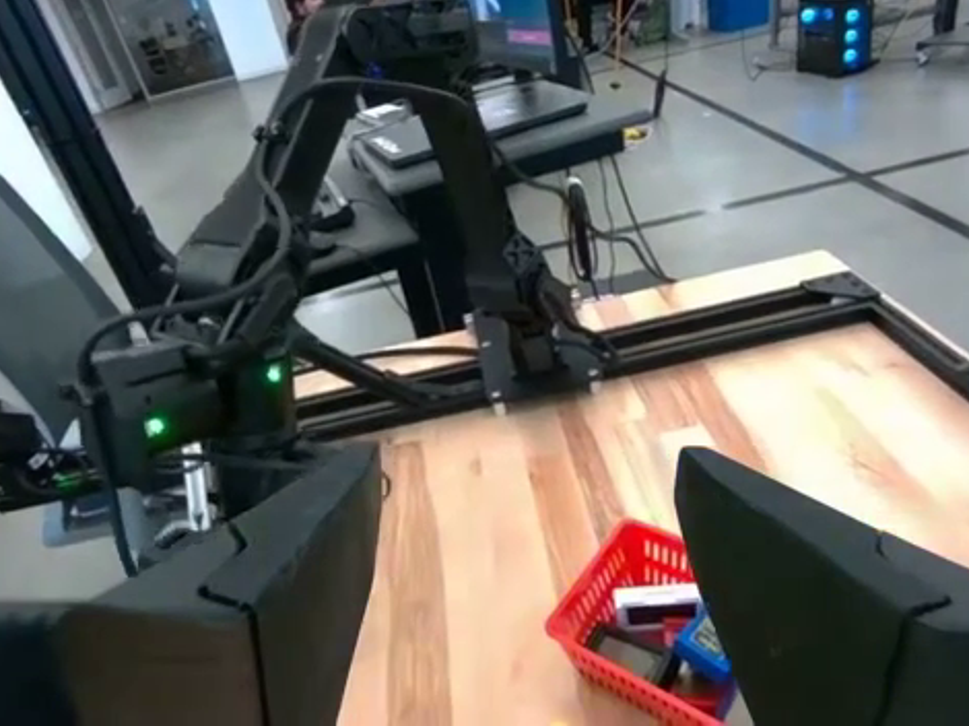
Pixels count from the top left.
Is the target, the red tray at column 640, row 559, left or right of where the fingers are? Right.
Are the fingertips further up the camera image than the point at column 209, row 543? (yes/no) Yes.
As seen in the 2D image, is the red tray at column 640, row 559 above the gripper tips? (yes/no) No.
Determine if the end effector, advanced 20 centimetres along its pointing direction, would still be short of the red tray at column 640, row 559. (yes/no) Yes.
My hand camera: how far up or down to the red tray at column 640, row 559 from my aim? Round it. 26 centimetres down.
